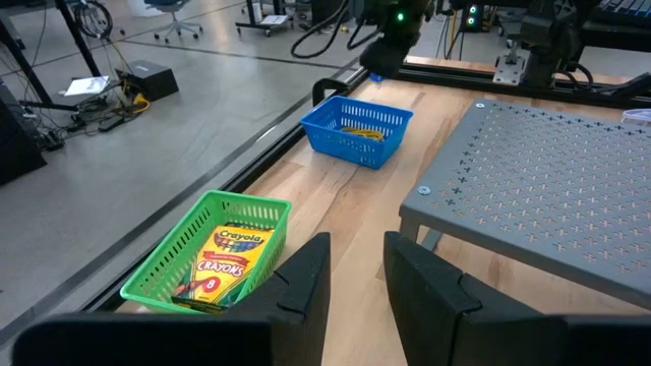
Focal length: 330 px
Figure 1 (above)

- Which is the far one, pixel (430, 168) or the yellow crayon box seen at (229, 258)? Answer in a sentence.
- Of pixel (430, 168) and the yellow crayon box seen at (229, 258), the more remote from the camera is the yellow crayon box seen at (229, 258).
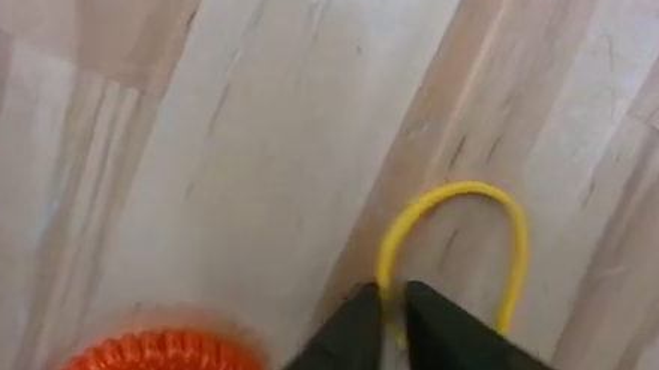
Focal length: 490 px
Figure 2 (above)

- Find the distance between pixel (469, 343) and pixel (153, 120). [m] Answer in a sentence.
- A straight line from pixel (469, 343) to pixel (153, 120) would be 0.07 m long.
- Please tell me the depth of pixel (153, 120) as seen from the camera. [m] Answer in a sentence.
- The estimated depth of pixel (153, 120) from the camera is 0.09 m.
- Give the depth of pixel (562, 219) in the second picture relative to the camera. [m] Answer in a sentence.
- The camera is separated from pixel (562, 219) in the second picture by 0.11 m.
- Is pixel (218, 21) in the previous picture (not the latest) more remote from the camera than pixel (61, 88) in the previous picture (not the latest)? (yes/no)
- Yes.
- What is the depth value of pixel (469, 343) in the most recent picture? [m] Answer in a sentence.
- By my estimate, pixel (469, 343) in the most recent picture is 0.07 m from the camera.
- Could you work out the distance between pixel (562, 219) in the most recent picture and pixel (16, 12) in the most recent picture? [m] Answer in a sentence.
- The segment joining pixel (562, 219) in the most recent picture and pixel (16, 12) in the most recent picture has a length of 0.12 m.
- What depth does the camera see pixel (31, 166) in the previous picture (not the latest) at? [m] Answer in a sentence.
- The picture puts pixel (31, 166) in the previous picture (not the latest) at a depth of 2.13 m.
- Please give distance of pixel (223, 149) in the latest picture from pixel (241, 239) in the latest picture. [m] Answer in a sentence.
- A string stretched from pixel (223, 149) in the latest picture to pixel (241, 239) in the latest picture would measure 0.02 m.
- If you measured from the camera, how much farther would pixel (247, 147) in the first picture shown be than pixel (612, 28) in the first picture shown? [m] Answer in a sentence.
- The difference in camera distance, pixel (247, 147) in the first picture shown minus pixel (612, 28) in the first picture shown, is 1.39 m.
